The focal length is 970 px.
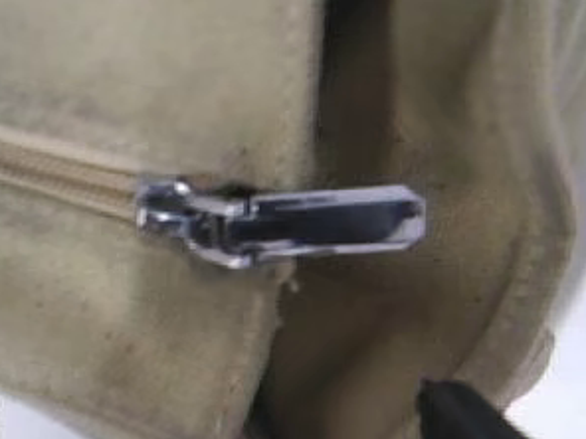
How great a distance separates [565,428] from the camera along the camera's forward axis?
0.320 metres

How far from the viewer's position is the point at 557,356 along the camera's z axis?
1.044ft

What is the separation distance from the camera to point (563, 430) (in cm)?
32.0

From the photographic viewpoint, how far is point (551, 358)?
319 mm
